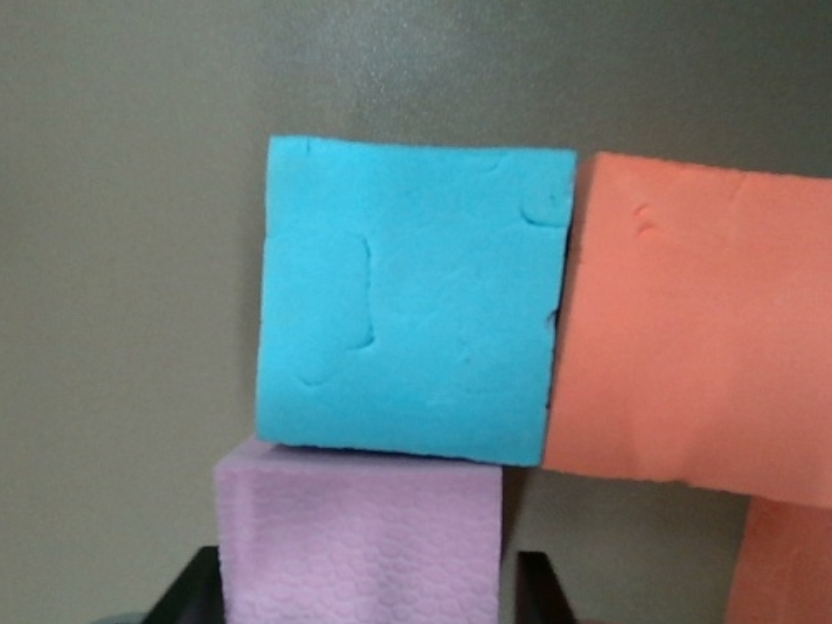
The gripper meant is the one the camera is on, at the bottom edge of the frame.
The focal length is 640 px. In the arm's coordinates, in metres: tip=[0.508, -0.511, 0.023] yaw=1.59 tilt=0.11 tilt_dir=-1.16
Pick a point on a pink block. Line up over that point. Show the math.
Pink block: at (363, 555)
Where the gripper would land: (373, 596)
Offset right in the picture ≈ 0.004 m
Offset up in the picture ≈ 0.027 m
Picture right, in the arm's axes = (cos(yaw), sin(yaw)) = (cos(1.59), sin(1.59)) = (-0.019, 1.000)
Picture up, in the arm's axes = (-sin(yaw), cos(yaw)) = (-1.000, -0.019)
Move = offset right × picture right + offset up × picture up = 0.004 × (-0.019, 1.000) + 0.027 × (-1.000, -0.019) = (-0.027, 0.003) m
Target = tip + move = (0.508, -0.511) + (-0.027, 0.003) = (0.481, -0.508) m
Length of the move = √((-0.027)² + 0.003²) = 0.027 m
Lined up before moving (within 0.02 m)? 0.027 ≥ 0.02, so no
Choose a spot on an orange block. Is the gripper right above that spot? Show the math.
Orange block: at (729, 295)
Where the gripper would land: (373, 596)
Offset right in the picture ≈ 0.073 m
Offset up in the picture ≈ 0.078 m
Picture right, in the arm's axes = (cos(yaw), sin(yaw)) = (cos(1.59), sin(1.59)) = (-0.019, 1.000)
Picture up, in the arm's axes = (-sin(yaw), cos(yaw)) = (-1.000, -0.019)
Move = offset right × picture right + offset up × picture up = 0.073 × (-0.019, 1.000) + 0.078 × (-1.000, -0.019) = (-0.079, 0.072) m
Target = tip + move = (0.508, -0.511) + (-0.079, 0.072) = (0.429, -0.439) m
Length of the move = √((-0.079)² + 0.072²) = 0.107 m
Lined up (within 0.02 m)? 0.107 ≥ 0.02, so no
